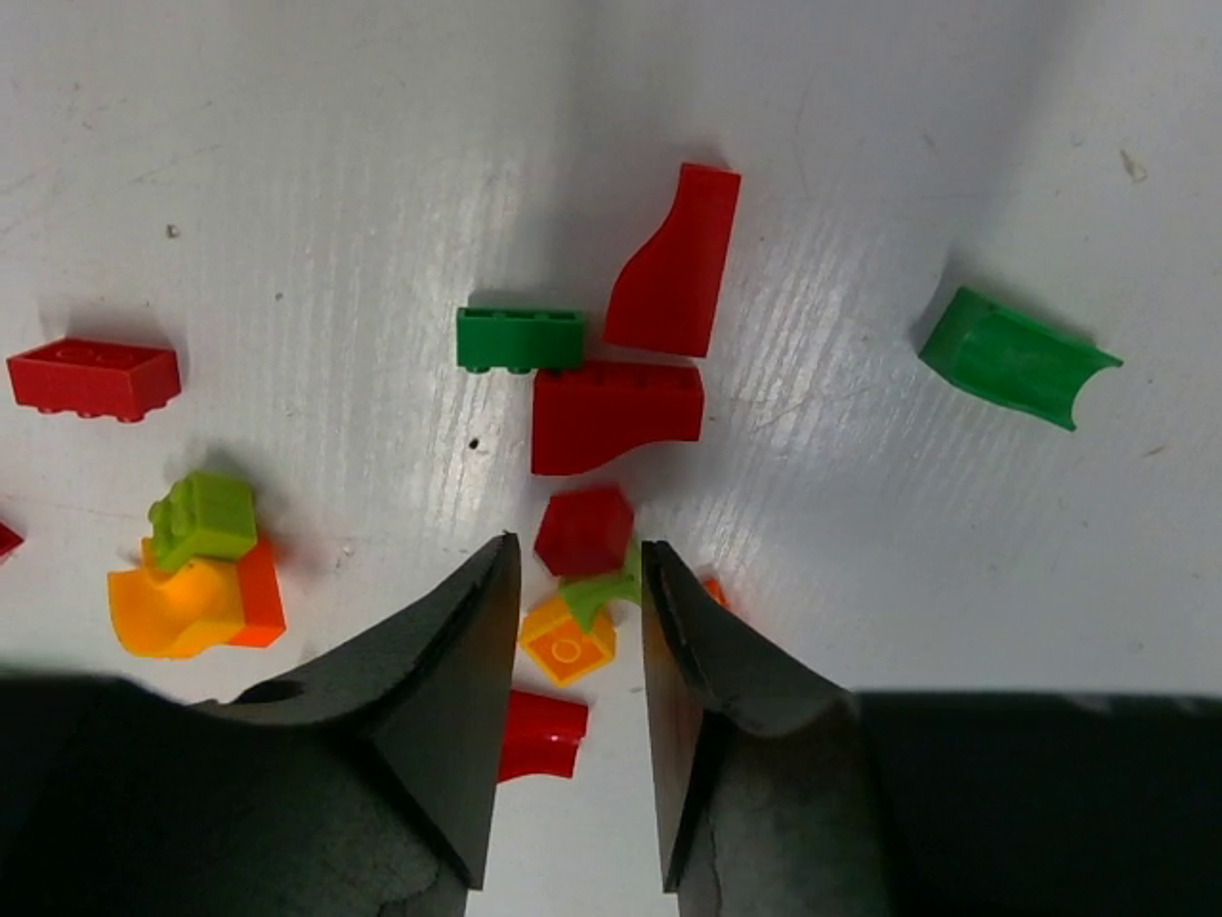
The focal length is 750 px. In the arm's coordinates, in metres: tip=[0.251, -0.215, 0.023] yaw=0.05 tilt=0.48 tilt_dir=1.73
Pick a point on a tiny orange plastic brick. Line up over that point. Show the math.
Tiny orange plastic brick: at (554, 639)
Where the gripper would land: (582, 536)
Offset right in the picture ≈ -0.006 m
Offset up in the picture ≈ -0.027 m
Picture right, in the arm's axes = (cos(yaw), sin(yaw)) = (cos(0.05), sin(0.05)) = (0.999, 0.050)
Picture up, in the arm's axes = (-sin(yaw), cos(yaw)) = (-0.050, 0.999)
Move = offset right × picture right + offset up × picture up = -0.006 × (0.999, 0.050) + (-0.027) × (-0.050, 0.999) = (-0.005, -0.027) m
New position = tip + move = (0.251, -0.215) + (-0.005, -0.027) = (0.246, -0.242) m
Length of the move = √((-0.005)² + (-0.027)²) = 0.027 m
Lined up already (within 0.02 m)? 0.027 ≥ 0.02, so no
